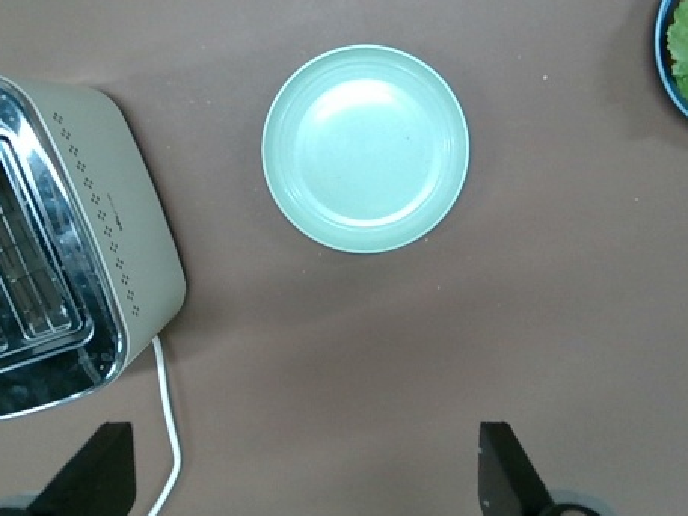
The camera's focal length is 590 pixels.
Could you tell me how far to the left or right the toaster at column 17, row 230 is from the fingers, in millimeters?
Left by 233 millimeters.
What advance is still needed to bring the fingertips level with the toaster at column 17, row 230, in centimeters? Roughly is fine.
About 27 centimeters.
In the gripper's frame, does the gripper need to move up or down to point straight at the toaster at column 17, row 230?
Up.
